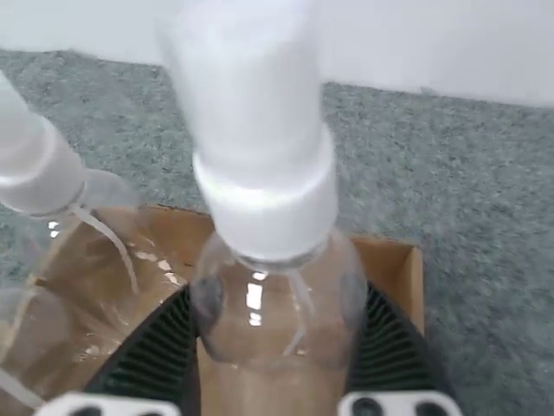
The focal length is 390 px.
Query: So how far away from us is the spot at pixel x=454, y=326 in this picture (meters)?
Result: ~0.267 m.
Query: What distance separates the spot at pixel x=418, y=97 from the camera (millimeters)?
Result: ~360 mm.
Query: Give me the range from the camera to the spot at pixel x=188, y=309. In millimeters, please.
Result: ~106 mm.
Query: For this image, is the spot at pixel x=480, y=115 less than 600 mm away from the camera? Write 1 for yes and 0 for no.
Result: 1
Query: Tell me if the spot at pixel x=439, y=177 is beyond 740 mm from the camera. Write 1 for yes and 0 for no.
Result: 0
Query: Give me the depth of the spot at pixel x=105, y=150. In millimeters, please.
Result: ~387 mm.
